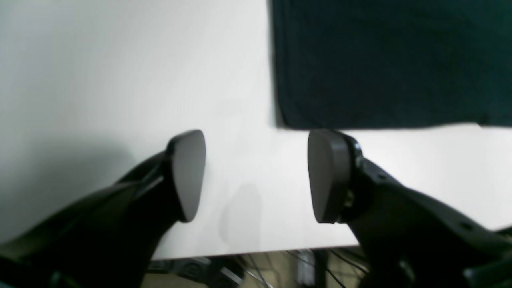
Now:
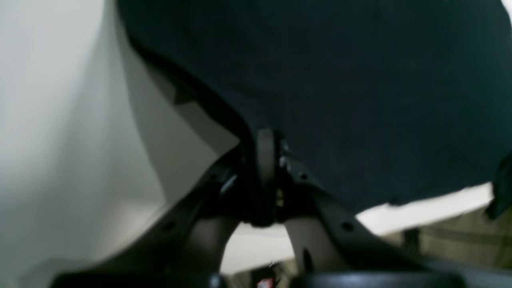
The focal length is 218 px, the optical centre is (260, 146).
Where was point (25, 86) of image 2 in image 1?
[174, 75]
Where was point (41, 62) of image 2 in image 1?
[185, 58]
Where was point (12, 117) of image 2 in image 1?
[164, 96]
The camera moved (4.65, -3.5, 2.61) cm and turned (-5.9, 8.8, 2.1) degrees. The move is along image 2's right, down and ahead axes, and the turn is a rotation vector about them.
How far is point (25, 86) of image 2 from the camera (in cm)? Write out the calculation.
Match in image 1: (174, 75)
Lens distortion: too large to triangulate
Depth by eye ≈ 13.1 cm
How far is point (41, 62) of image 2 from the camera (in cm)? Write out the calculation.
Match in image 1: (185, 58)
Lens distortion: small
Without the rotation = (185, 58) rotated by (5.9, -8.8, -2.1) degrees = (136, 27)
Parallax in x = 136 − 41 = 95 px
Pixels from centre = 136 − 260 = -124 px
Depth = (focal length × move right − pixels from centre × move ahead) / parallax = (218 × 4.65 − (-124) × 2.61) / 95 = (1013.7 − (-323.64)) / 95 = 1337.34 / 95 = 14.1 cm
